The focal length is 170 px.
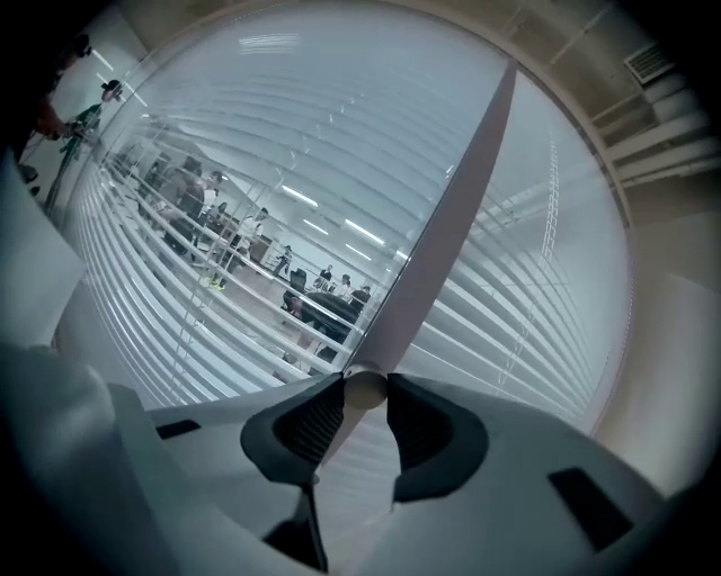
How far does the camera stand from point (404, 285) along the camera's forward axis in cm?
10.9

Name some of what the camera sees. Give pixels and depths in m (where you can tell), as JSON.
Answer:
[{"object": "blinds", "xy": [225, 169]}, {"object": "pale tilt wand", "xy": [365, 389], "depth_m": 0.092}]

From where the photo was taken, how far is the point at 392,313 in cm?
10.9

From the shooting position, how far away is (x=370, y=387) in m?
0.092

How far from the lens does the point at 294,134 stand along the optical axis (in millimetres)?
132

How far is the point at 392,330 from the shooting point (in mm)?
108

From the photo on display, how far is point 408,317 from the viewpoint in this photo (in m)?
0.109
